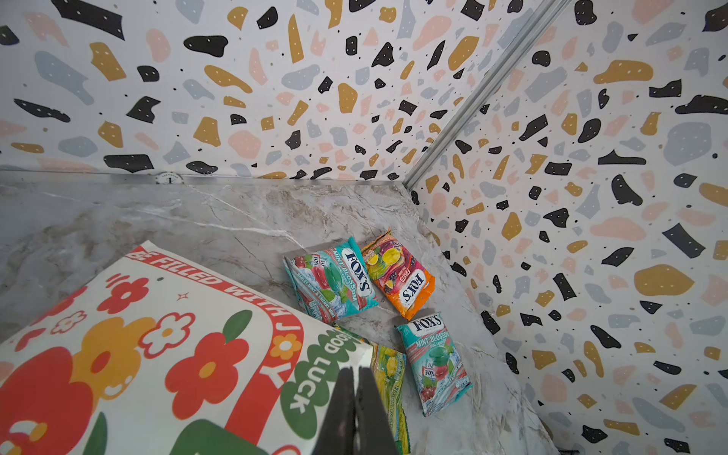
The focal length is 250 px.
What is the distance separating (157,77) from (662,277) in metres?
0.855

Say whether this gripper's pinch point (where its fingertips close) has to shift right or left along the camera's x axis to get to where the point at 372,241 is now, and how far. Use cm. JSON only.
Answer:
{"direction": "right", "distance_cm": 2.8}

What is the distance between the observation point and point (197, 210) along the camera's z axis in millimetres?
427

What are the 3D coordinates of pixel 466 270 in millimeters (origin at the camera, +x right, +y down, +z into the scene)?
(303, 82, 724)

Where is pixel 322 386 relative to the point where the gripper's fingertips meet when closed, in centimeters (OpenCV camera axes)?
(-1.9, 2.3, 4.4)

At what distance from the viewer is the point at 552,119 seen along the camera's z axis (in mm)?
536

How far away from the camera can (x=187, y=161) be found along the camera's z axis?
1.491 feet

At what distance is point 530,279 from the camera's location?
0.604 m

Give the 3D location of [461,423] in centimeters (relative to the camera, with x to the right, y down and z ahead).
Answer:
(18.5, 30.9, 46.1)

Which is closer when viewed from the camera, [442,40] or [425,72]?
[442,40]

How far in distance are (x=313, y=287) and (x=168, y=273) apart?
0.753 feet

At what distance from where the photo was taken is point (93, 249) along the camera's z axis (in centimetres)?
33.3

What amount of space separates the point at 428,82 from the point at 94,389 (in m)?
0.629

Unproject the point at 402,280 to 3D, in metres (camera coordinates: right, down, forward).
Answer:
(0.088, 0.078, 0.524)

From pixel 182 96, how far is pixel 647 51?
74.9cm

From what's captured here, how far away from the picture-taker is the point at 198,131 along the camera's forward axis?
1.381 feet

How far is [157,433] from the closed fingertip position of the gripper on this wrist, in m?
0.109

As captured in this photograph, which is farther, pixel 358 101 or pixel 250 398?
pixel 358 101

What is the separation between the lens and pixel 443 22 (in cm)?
44.7

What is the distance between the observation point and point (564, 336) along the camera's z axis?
1.859 feet

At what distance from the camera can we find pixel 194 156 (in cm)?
45.2

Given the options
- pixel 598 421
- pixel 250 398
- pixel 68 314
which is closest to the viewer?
pixel 250 398

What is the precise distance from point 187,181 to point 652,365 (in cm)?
90.6

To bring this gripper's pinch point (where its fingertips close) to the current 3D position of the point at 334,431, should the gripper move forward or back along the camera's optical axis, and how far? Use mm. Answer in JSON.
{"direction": "back", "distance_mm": 30}

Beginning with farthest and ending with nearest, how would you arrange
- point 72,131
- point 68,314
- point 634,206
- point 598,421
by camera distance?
point 598,421 > point 634,206 > point 72,131 > point 68,314

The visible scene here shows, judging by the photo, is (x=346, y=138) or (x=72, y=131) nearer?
(x=72, y=131)

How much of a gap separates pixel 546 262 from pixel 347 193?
1.579 feet
